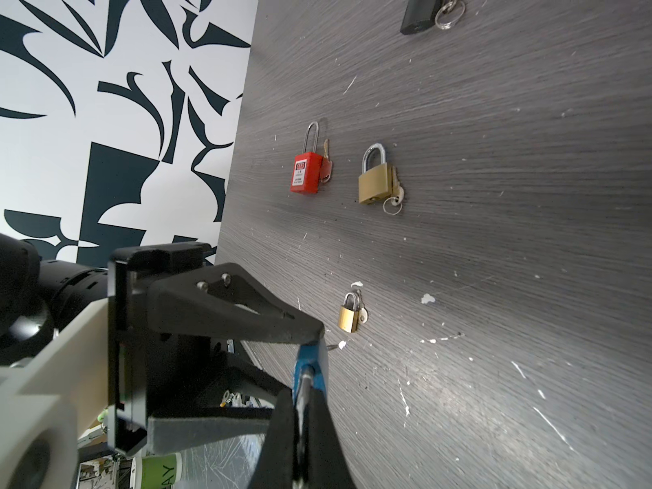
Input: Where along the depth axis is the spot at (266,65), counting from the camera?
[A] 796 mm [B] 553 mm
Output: [B] 553 mm
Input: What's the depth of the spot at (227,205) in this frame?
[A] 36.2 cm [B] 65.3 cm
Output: [B] 65.3 cm
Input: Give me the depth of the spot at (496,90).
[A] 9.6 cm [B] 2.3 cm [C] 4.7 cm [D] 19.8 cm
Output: [D] 19.8 cm
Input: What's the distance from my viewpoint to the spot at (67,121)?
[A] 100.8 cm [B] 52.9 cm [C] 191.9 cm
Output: [B] 52.9 cm
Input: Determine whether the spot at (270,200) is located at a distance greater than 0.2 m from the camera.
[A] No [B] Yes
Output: [B] Yes
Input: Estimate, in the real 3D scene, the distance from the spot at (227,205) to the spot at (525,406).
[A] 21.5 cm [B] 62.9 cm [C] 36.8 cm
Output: [B] 62.9 cm
